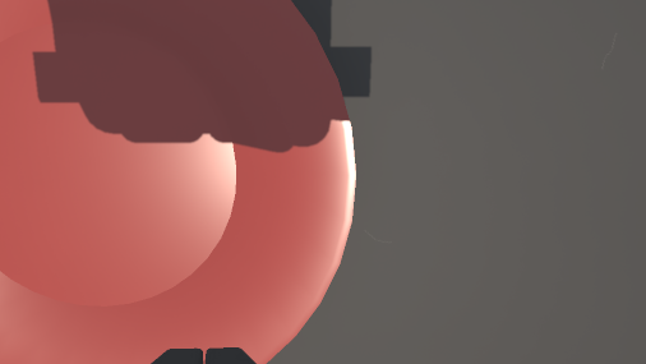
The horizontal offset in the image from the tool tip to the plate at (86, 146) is 5.0 cm left.
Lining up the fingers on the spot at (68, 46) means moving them 5.3 cm left and 5.0 cm up.
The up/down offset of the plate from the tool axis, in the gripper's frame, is 1.4 cm up.
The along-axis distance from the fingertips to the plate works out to 10.3 cm.
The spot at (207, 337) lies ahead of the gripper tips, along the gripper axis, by 9.1 cm.
